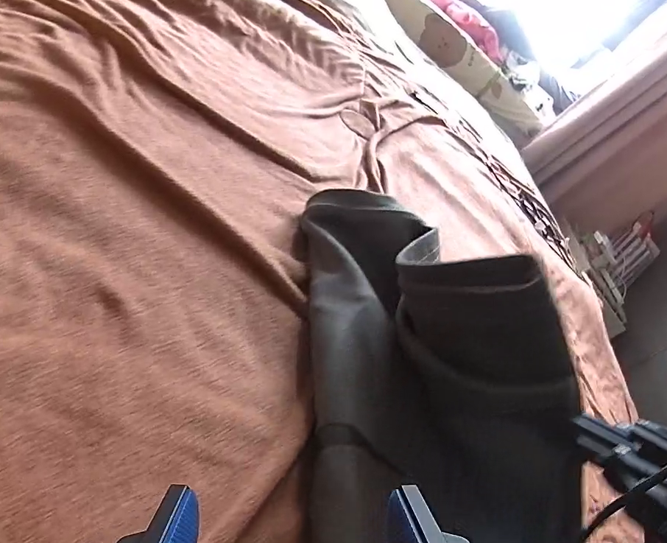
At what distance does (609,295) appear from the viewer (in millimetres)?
1653

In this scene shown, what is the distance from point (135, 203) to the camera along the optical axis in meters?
0.211

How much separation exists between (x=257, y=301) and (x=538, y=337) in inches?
5.39

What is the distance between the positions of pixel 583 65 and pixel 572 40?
159 millimetres

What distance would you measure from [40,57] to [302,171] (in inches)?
8.41

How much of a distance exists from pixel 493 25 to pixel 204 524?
194.3 cm

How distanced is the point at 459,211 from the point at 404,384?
1.290 feet

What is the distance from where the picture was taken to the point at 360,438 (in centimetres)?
19.1

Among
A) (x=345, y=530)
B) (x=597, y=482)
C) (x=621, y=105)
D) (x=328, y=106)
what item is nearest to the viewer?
(x=345, y=530)

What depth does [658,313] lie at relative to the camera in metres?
1.617

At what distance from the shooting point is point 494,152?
102.0 cm

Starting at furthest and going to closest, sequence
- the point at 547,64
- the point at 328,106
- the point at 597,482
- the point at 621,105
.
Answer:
the point at 547,64
the point at 621,105
the point at 328,106
the point at 597,482

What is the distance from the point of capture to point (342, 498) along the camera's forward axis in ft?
0.551

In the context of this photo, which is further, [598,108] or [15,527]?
[598,108]

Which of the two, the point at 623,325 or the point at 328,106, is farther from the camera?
the point at 623,325

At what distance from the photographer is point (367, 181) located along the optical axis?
1.438ft

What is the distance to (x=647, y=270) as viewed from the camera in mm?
1757

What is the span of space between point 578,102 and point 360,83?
1432mm

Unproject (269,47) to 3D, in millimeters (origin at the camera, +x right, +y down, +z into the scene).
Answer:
(-70, -284, 518)

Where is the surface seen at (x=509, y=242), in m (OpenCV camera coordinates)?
(0.266, -0.053, 0.661)

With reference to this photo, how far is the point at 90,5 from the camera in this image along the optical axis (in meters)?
0.337

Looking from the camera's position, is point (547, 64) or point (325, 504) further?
point (547, 64)

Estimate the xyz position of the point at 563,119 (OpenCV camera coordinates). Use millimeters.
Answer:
(905, -642, 1580)
